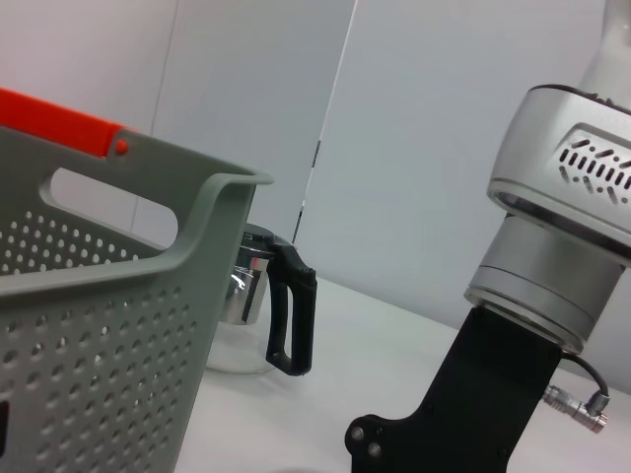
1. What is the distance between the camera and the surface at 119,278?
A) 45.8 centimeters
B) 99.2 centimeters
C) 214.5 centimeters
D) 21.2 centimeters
D) 21.2 centimeters
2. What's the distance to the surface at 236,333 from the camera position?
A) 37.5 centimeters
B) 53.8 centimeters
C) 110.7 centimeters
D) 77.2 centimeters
B) 53.8 centimeters
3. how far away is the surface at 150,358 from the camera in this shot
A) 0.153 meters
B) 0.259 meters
B) 0.259 meters
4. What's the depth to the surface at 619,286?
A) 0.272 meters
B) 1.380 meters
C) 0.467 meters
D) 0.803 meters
D) 0.803 meters
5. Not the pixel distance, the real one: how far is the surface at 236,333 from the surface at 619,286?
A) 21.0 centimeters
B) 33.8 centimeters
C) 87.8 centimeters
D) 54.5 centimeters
D) 54.5 centimeters
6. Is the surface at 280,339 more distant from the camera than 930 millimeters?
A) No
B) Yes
A) No
